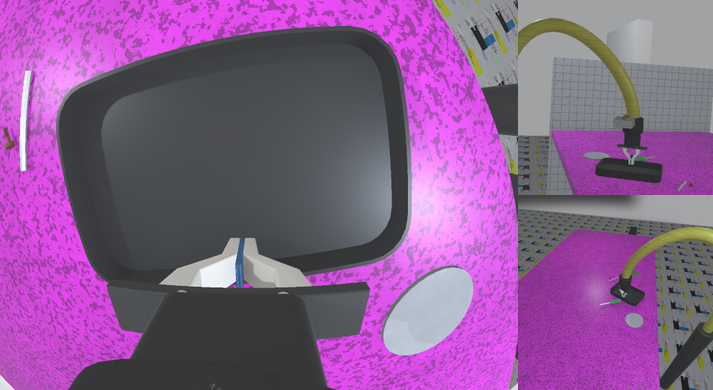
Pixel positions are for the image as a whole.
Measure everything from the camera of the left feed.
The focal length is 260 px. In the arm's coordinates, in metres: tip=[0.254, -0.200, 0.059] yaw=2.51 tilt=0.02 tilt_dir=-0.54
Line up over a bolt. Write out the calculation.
Bolt: at (10, 142)
Going straight down, the gripper lands at: (244, 241)
Offset right in the picture ≈ -0.191 m
Offset up in the picture ≈ 0.073 m
Picture right, in the arm's axes = (cos(yaw), sin(yaw)) = (cos(2.51), sin(2.51)) = (-0.807, 0.590)
Picture up, in the arm's axes = (-sin(yaw), cos(yaw)) = (-0.590, -0.807)
Move = offset right × picture right + offset up × picture up = -0.191 × (-0.807, 0.590) + 0.073 × (-0.590, -0.807) = (0.111, -0.172) m
Goal = tip + move = (0.254, -0.200) + (0.111, -0.172) = (0.365, -0.372) m
Distance to move = √(0.111² + (-0.172)²) = 0.205 m
Lined up before the move (within 0.02 m)? 0.205 ≥ 0.02, so no
